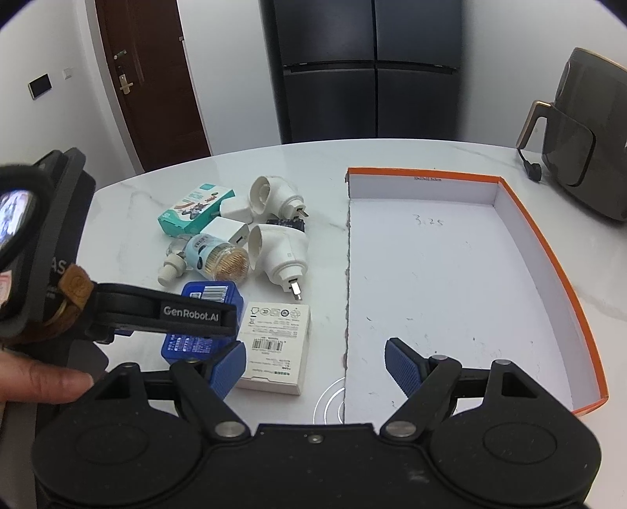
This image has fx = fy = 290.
From the look of it, the spot at pixel 220,241 is 30.1 cm from the camera.
The distance from the camera to the orange-rimmed tray seen at 549,250 comes out to 24.4 cm.
From where the picture was taken, the spot at pixel 500,251 is about 30.8 cm away.
Taking depth into account, the spot at pixel 233,136 and the orange-rimmed tray seen at 549,250 are 132.7 cm apart.
Seen from the camera, the spot at pixel 233,136 lies at a depth of 122.8 cm.
